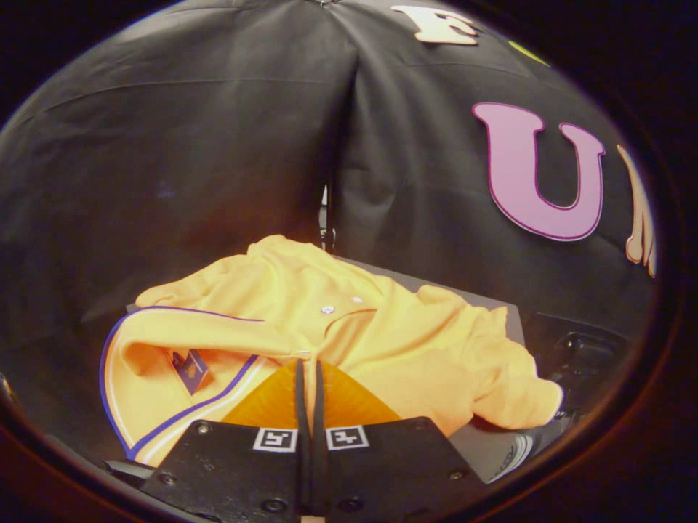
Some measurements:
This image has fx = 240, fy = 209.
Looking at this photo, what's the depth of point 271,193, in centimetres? 44.3
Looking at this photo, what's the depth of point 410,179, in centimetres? 48.0
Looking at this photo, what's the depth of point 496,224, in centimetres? 40.8
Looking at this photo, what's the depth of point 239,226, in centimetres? 41.5
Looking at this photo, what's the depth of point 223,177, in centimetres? 34.5
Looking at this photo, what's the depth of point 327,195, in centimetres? 60.7
